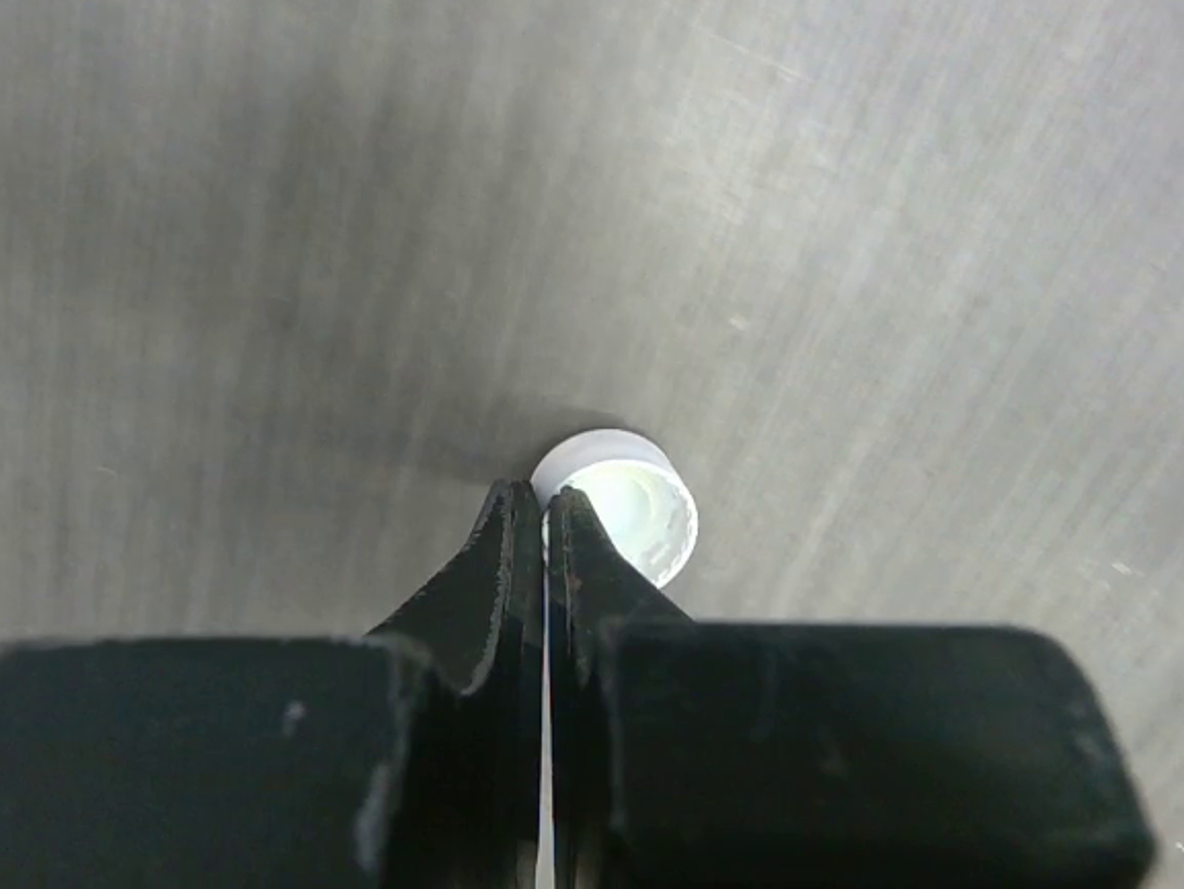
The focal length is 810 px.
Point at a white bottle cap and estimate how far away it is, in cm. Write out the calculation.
Pixel: (624, 499)
Edges: (558, 445), (695, 543)
Span in pixels = sqrt((695 - 558)^2 + (543 - 445)^2) = 168 px
Physical span: about 3.2 cm
Depth = focal length * physical span / span in pixels = 810 * 3.2 / 168 = 15.4 cm
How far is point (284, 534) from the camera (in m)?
0.157
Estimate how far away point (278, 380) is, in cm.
14.3
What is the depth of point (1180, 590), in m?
0.174
